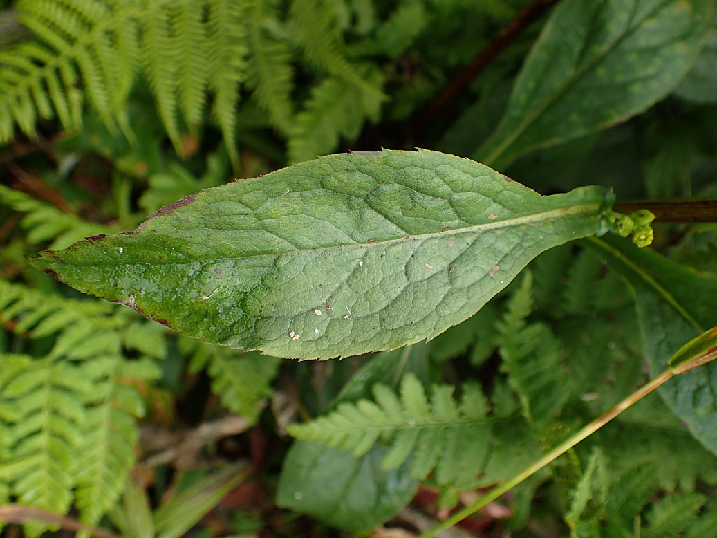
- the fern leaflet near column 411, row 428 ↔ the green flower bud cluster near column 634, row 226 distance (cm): 6
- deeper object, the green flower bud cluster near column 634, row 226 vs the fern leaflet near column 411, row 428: fern leaflet
